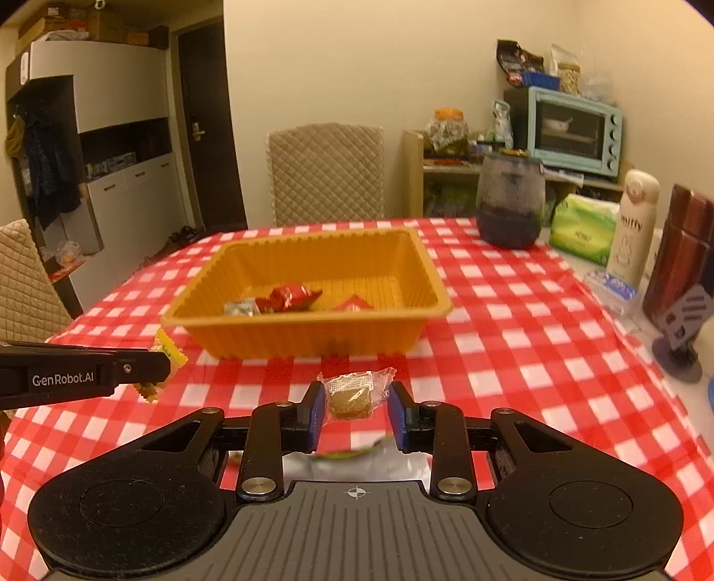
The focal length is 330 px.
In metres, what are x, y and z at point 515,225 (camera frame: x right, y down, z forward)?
(0.268, -0.141, 0.506)

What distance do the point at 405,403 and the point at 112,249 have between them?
260.1 centimetres

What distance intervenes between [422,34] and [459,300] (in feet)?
4.31

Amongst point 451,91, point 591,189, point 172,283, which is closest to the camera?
point 172,283

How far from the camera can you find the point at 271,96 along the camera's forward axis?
3.919 ft

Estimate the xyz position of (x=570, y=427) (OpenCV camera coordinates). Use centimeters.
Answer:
(18.5, 10.2, 23.2)

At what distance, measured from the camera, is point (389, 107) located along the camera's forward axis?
3.984ft

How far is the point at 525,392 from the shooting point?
0.27 metres

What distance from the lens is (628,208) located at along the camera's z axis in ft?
1.18

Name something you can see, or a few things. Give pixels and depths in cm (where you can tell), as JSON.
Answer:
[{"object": "silver wrapper", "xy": [347, 465], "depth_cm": 20.7}, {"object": "red wrapped snack", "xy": [287, 297], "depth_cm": 38.2}, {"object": "clear-wrapped brown biscuit", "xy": [352, 393]}, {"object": "orange tray", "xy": [428, 309], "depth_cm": 28.0}]

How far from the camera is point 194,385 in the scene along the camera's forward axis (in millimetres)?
306

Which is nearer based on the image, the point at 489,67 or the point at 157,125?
the point at 489,67

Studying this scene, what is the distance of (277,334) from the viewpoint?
1.002 ft

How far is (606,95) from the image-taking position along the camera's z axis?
2.802ft

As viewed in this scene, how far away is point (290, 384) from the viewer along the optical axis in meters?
0.30

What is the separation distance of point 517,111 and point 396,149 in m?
0.54

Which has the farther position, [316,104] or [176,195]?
[176,195]

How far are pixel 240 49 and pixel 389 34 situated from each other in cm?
64.9
